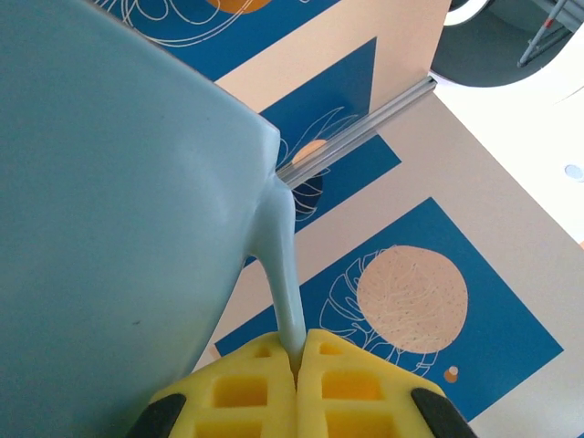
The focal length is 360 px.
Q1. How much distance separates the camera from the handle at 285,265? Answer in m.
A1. The camera is 0.083 m from the handle at 285,265.

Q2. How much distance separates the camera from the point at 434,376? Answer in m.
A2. The camera is 0.745 m from the point at 434,376.

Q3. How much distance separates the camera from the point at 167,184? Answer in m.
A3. The camera is 0.075 m from the point at 167,184.

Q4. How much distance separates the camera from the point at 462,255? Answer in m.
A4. The camera is 0.811 m from the point at 462,255.

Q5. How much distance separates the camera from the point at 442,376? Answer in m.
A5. The camera is 0.743 m from the point at 442,376.

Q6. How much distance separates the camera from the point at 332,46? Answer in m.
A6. The camera is 0.610 m from the point at 332,46.

